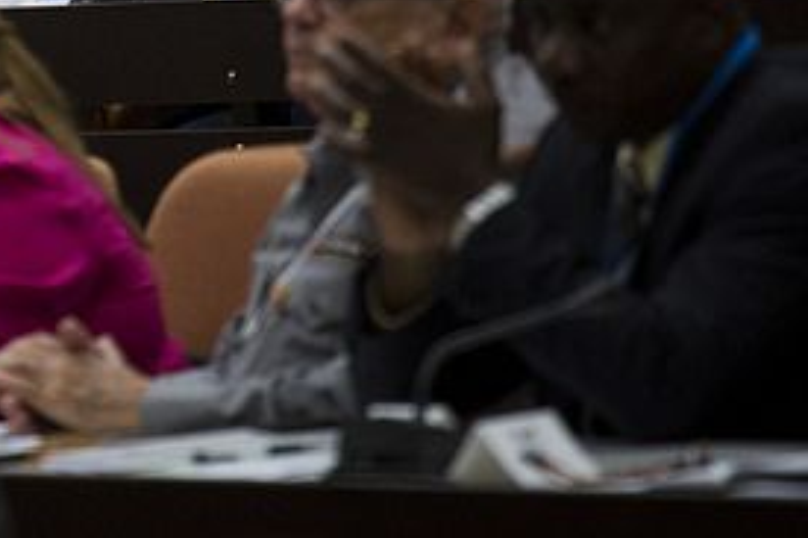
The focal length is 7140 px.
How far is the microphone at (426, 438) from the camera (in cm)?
516.0
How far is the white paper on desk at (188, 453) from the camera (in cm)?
544.9
